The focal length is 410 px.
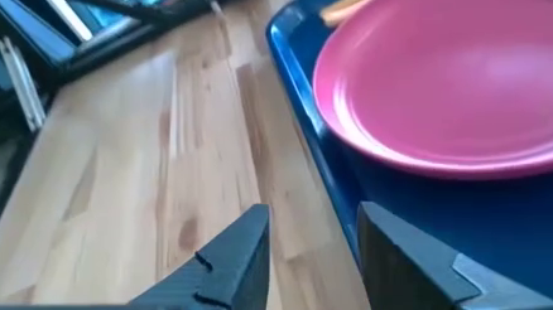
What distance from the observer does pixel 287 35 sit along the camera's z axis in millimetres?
484

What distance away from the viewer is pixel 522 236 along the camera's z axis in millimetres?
221

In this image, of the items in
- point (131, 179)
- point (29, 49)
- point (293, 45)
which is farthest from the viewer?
point (29, 49)

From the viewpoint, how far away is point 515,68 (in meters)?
0.294

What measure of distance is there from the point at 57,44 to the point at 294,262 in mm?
632

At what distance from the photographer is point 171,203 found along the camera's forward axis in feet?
1.215

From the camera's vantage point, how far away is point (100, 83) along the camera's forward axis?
64.5cm

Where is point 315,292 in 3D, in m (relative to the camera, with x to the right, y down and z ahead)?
(0.024, 0.085, 0.254)

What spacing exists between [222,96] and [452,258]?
1.338 ft

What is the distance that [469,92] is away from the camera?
0.298 metres

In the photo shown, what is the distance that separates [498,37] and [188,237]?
29.5 cm

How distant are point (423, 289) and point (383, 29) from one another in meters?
0.343

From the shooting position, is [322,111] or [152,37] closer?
[322,111]

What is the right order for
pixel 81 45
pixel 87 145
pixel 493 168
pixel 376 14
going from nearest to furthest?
pixel 493 168 < pixel 376 14 < pixel 87 145 < pixel 81 45

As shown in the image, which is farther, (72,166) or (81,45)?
(81,45)

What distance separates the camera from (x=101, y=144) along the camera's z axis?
50.3cm

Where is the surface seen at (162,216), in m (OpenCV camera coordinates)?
(-0.101, 0.054, 0.364)

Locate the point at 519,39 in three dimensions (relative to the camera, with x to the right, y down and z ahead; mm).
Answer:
(187, -89, 311)

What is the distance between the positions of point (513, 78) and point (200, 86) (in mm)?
339

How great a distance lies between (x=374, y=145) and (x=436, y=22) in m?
0.153

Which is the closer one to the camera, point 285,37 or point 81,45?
point 285,37

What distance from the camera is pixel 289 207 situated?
310 mm

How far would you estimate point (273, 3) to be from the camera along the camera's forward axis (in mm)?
582
